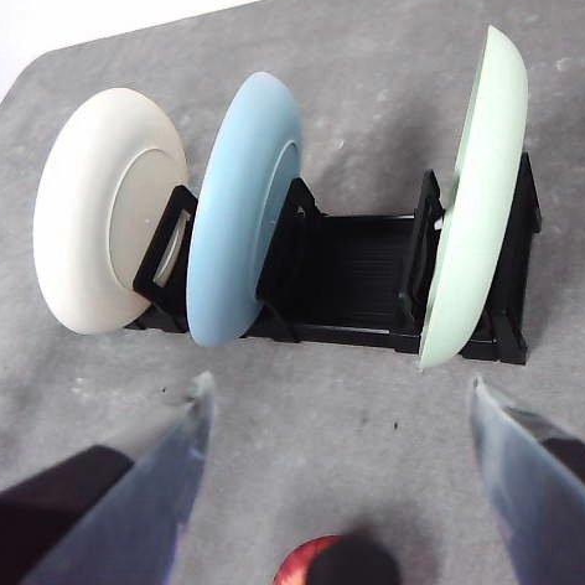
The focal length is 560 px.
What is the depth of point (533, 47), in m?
0.513
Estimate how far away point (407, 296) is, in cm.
36.5
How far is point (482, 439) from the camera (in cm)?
12.0
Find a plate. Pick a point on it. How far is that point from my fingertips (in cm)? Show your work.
Where the fingertips would meet: at (342, 393), depth ≈ 13.4 cm
Plate: at (114, 166), depth ≈ 39.9 cm
Forward = object depth - fingertip depth = 39.9 - 13.4 = 26.5 cm
Right of the fingertips ≈ -16.2 cm
Down from the fingertips ≈ -11.1 cm
Total distance = √(forward² + right² + down²) = √(26.5² + (-16.2)² + (-11.1)²) = 33.0 cm
